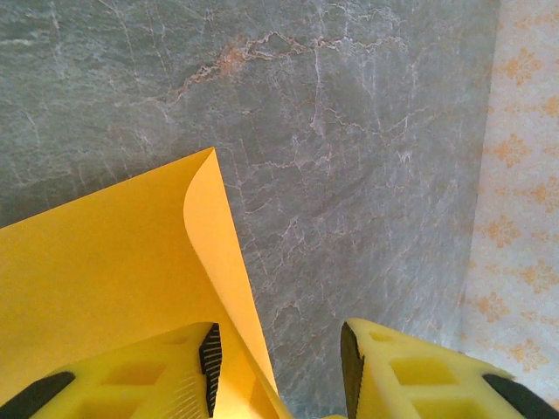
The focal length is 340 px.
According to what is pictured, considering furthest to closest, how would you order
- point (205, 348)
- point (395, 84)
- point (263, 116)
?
1. point (395, 84)
2. point (263, 116)
3. point (205, 348)

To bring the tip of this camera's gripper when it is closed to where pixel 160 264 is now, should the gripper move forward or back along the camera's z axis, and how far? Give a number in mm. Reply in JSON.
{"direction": "forward", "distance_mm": 22}

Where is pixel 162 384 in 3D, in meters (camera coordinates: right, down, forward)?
(-0.021, 0.032, 0.062)

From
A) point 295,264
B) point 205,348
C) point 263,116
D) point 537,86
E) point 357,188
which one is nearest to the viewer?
point 205,348

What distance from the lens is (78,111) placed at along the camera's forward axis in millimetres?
97

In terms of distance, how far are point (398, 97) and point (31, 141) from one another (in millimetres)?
253

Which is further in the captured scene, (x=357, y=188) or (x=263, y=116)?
(x=357, y=188)

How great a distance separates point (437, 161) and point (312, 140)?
24.1 cm

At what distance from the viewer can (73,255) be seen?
97 mm

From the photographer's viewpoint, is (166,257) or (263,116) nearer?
(166,257)

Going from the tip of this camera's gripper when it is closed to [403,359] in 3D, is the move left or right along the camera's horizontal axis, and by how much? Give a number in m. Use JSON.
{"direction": "right", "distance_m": 0.025}

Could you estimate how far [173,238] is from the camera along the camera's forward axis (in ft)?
0.388

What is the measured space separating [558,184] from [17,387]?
705mm

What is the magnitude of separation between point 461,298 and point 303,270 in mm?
490

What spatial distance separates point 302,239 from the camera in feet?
0.626

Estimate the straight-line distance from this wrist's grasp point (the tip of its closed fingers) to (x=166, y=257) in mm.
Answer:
49

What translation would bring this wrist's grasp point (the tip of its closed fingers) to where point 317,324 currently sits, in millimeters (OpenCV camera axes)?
(25, 37, 121)

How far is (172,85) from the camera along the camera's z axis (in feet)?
0.390

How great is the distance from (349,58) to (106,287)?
0.182m

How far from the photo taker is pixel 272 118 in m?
0.160

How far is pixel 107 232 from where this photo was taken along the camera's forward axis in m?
0.104

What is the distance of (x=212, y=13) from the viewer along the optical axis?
128 millimetres

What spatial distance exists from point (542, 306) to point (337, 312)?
54.3 cm

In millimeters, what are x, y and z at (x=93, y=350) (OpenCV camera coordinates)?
(-56, 43, 104)

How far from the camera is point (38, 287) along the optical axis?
92 millimetres

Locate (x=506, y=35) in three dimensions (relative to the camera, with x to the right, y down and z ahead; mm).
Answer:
(397, -301, 586)

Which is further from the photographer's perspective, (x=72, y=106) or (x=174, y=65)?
(x=174, y=65)
